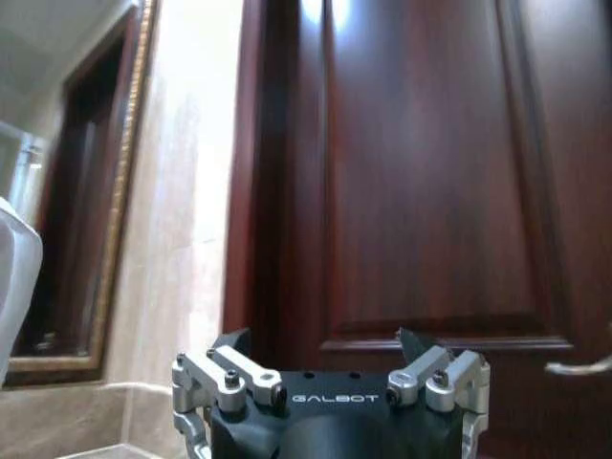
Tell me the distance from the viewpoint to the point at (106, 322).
around 81.9 centimetres
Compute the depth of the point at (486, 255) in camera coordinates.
around 53.0 centimetres
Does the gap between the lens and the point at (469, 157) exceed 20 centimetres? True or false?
true
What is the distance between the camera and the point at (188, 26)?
around 113.5 centimetres
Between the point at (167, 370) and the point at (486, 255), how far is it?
around 79.8 centimetres
